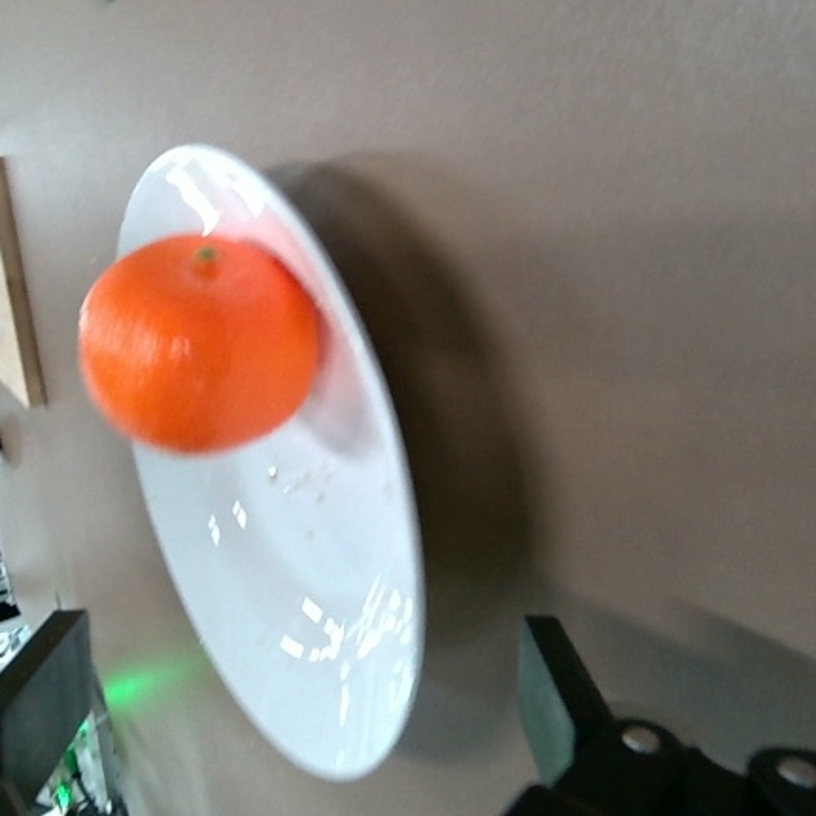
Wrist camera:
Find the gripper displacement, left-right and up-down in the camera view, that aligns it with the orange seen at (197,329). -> 0.034 m to the left, 0.065 m up
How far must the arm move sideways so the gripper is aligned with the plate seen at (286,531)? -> 0.017 m to the left
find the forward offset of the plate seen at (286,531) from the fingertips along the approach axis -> 0.118 m
